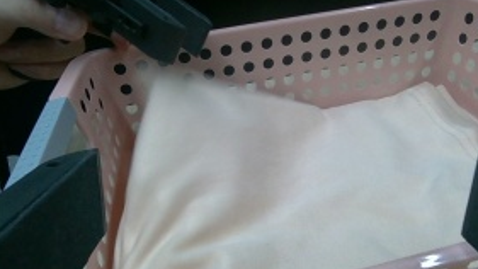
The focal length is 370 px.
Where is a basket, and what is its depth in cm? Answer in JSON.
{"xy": [332, 58], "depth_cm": 28.7}
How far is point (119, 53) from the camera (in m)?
0.25
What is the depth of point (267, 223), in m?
0.22
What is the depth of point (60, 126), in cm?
18.1
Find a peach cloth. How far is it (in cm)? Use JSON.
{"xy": [288, 193], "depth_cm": 23.9}
